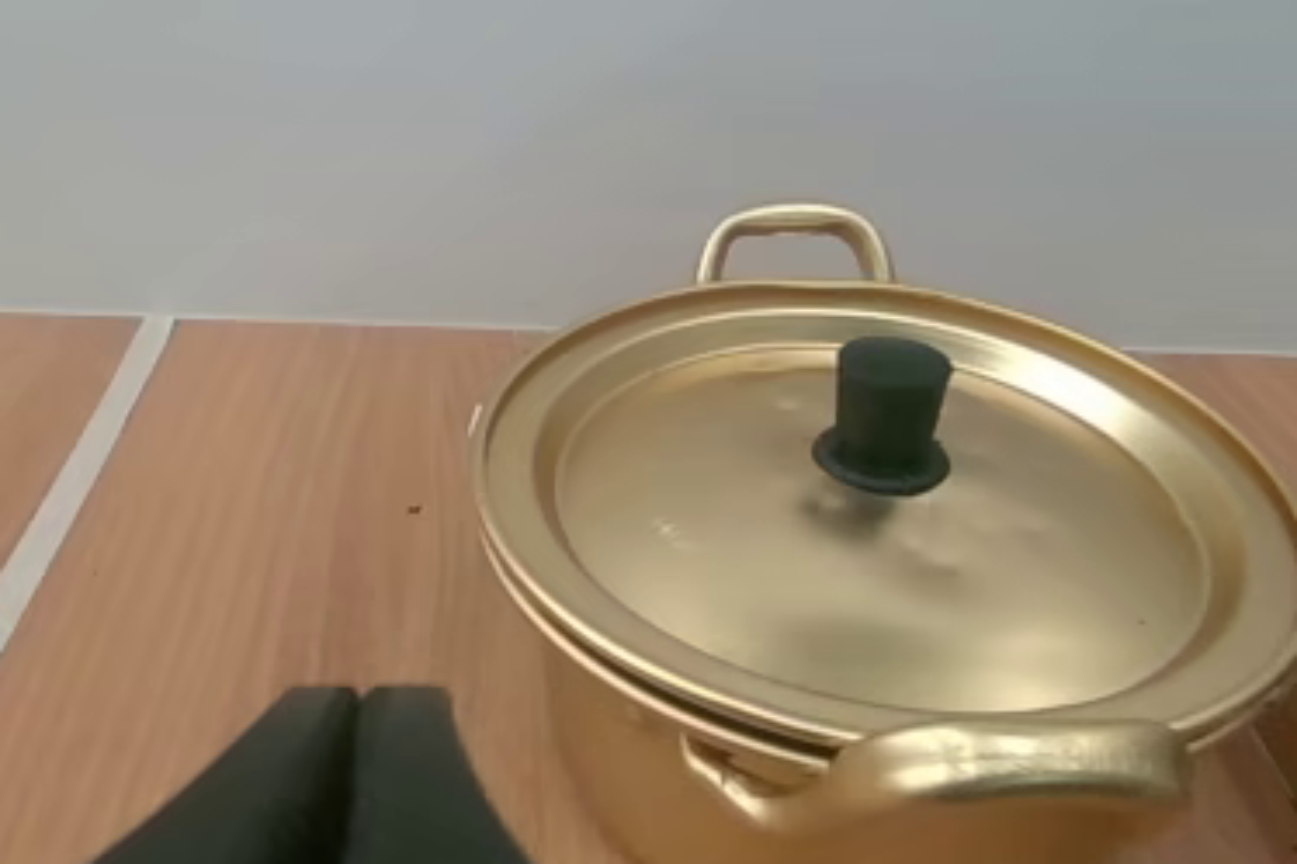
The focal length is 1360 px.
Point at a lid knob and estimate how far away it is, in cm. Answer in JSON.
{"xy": [892, 414], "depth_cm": 26.7}
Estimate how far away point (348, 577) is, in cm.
37.2
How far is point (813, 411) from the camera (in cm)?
30.3
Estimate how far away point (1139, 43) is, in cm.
43.6
